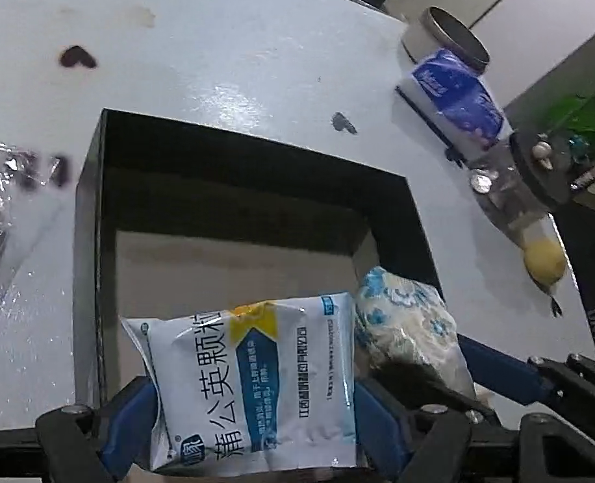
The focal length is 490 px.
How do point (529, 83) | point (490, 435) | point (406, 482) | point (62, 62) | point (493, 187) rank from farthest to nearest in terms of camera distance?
point (529, 83)
point (493, 187)
point (62, 62)
point (490, 435)
point (406, 482)

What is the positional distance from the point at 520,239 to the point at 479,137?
0.413 feet

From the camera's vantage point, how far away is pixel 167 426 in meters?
0.128

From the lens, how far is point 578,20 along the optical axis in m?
1.414

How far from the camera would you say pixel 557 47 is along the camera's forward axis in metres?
1.496

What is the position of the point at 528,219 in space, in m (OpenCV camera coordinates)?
(0.251, -0.027, 0.484)

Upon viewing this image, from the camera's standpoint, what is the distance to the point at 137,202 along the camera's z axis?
265 millimetres

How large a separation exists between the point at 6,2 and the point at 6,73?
0.083 m

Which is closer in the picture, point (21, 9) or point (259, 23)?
point (21, 9)

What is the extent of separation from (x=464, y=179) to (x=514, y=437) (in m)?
0.453

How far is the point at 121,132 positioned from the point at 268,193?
104 millimetres

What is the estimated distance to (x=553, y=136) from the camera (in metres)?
1.644

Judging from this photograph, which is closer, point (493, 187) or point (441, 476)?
point (441, 476)

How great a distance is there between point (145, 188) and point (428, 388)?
181 mm

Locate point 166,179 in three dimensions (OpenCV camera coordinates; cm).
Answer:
(-7.2, -3.5, 26.2)

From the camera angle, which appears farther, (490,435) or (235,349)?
(235,349)

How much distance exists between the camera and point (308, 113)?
0.407m

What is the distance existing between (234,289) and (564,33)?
1.760m

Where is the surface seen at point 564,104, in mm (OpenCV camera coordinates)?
(1041, -541, 1628)

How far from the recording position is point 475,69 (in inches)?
22.20

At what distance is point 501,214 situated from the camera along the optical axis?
0.490 m

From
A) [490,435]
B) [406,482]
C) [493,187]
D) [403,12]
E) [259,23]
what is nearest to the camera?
[406,482]

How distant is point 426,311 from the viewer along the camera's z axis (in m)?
0.199
